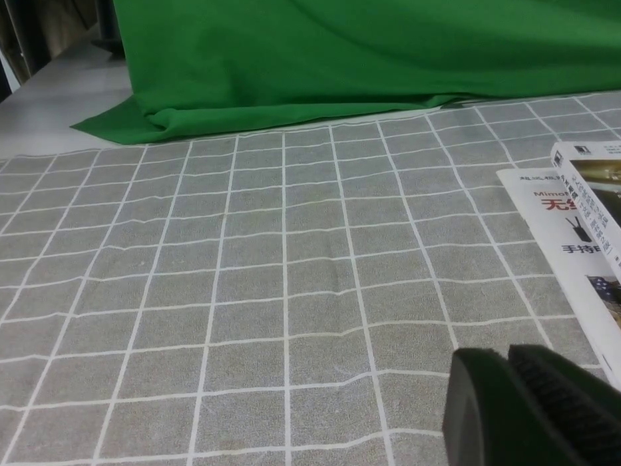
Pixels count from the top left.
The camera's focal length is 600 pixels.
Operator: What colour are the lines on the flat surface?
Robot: The lines are white.
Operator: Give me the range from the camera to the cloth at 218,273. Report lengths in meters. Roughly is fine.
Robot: 0.45
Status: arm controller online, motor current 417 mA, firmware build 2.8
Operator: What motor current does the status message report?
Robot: 417 mA
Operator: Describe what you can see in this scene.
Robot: A mostly empty grey surface with a white grid pattern fills most of the view, with a green cloth draped along the back. A white printed box or package with Chinese characters sits at the right edge. Part of a black gripper shows in the bottom right corner.
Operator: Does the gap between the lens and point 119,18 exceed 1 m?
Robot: No
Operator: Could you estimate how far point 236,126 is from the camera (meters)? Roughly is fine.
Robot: 0.68
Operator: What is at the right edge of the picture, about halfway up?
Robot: It is a printed box or package with Chinese characters on it.
